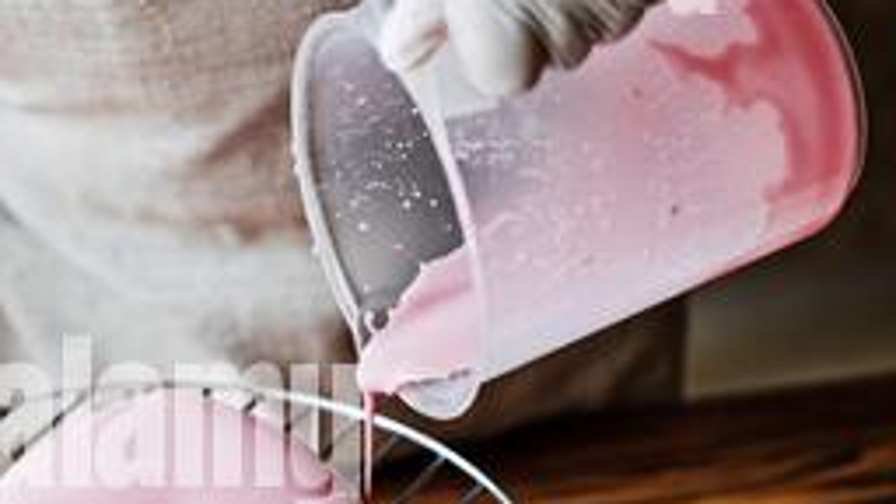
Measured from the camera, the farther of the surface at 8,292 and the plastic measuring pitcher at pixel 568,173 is the surface at 8,292.
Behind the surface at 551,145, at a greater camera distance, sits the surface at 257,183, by 0.3 meters.
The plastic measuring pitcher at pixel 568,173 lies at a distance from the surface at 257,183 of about 0.3 meters.
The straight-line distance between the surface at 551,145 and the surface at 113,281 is 0.4 meters.
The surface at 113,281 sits 1.4 meters from the camera.
